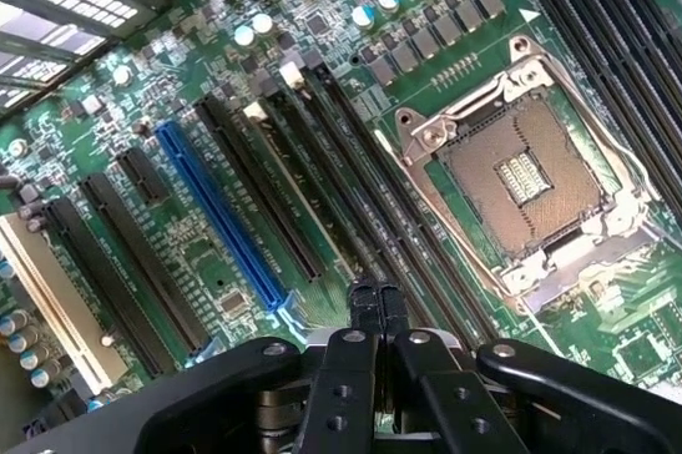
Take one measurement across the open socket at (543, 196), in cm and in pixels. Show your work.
True size: about 8.4 cm
Opposite edges: (468, 93), (592, 263)
Apparent size = sqrt((592 - 468)^2 + (263 - 93)^2) = 210 px
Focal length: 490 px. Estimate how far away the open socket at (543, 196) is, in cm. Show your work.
Depth = focal length * true size / apparent size = 490 * 8.4 / 210 = 19.6 cm
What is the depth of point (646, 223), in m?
0.190
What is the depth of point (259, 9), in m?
0.209
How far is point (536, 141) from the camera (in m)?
0.202
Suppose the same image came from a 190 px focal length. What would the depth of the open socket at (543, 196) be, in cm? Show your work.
Depth = focal length * true size / apparent size = 190 * 8.4 / 210 = 7.6 cm
